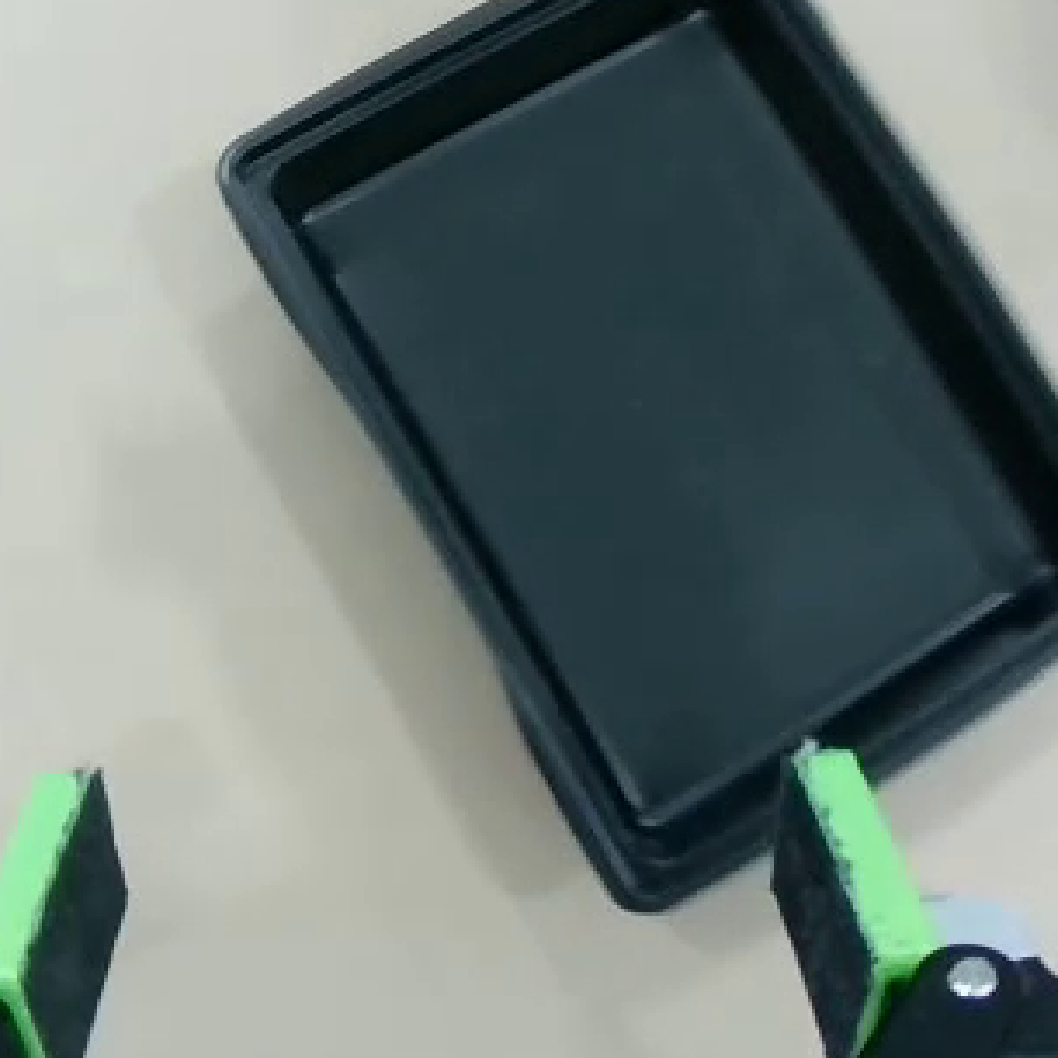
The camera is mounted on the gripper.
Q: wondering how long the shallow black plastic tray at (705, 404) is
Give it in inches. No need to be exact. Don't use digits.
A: Seven inches.
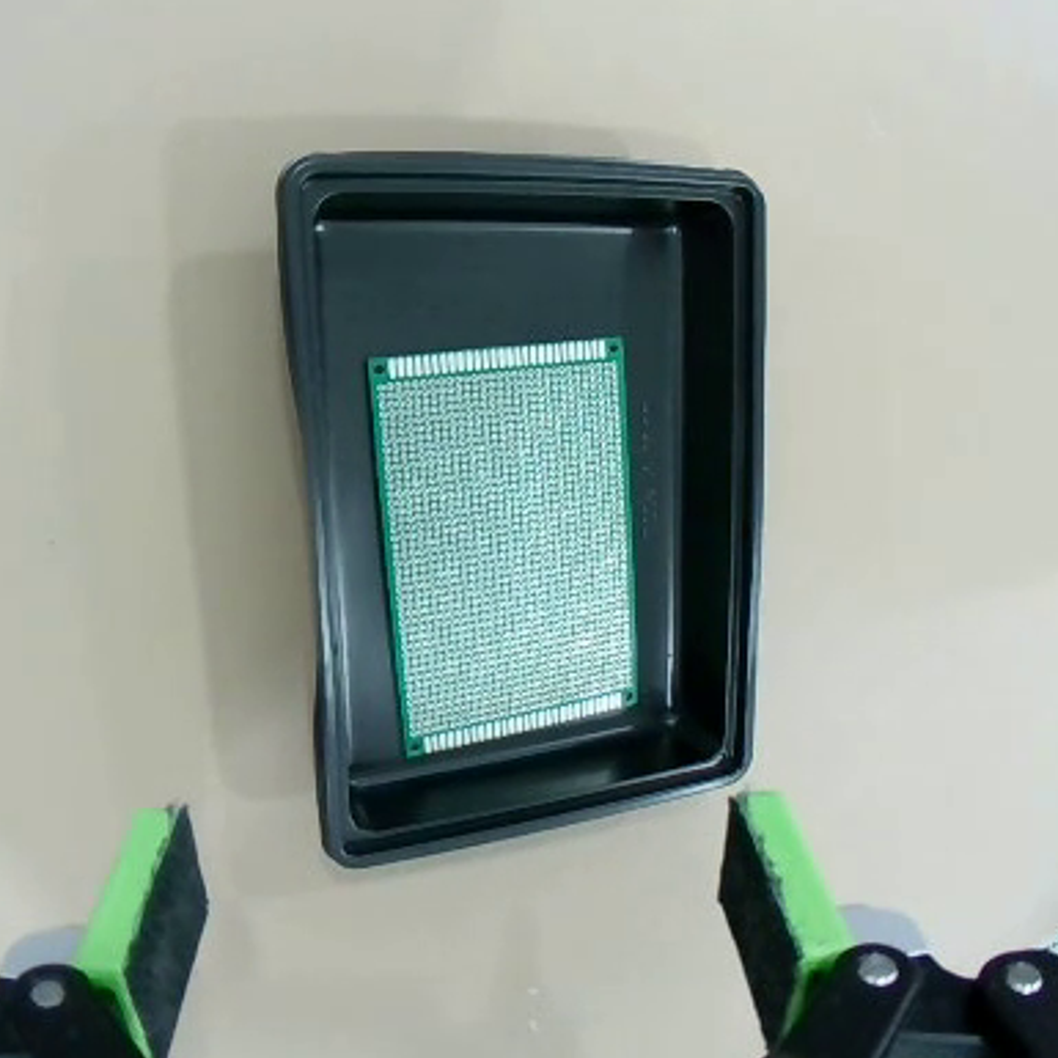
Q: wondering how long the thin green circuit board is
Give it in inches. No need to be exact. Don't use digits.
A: Five inches.
